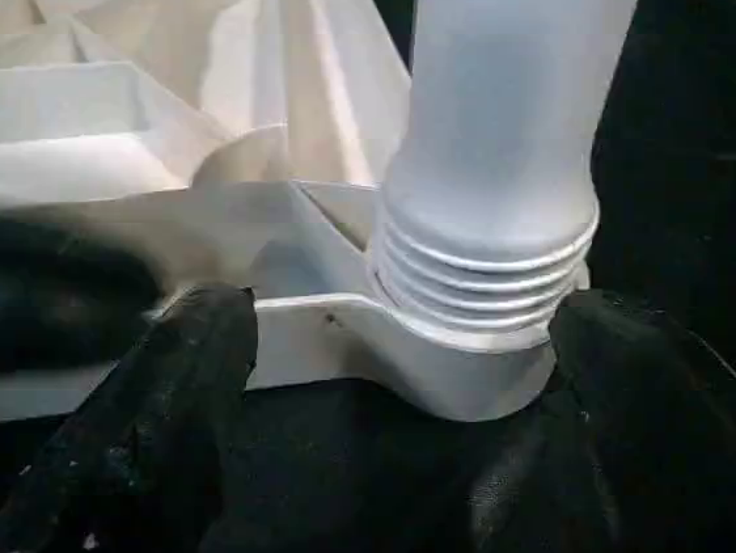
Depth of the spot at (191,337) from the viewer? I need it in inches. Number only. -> 2.9
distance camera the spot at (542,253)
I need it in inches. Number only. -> 4.1
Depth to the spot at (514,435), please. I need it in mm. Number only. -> 156
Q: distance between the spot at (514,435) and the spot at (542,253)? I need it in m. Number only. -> 0.074
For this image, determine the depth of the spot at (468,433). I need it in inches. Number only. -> 6.2
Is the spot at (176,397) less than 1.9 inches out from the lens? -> no
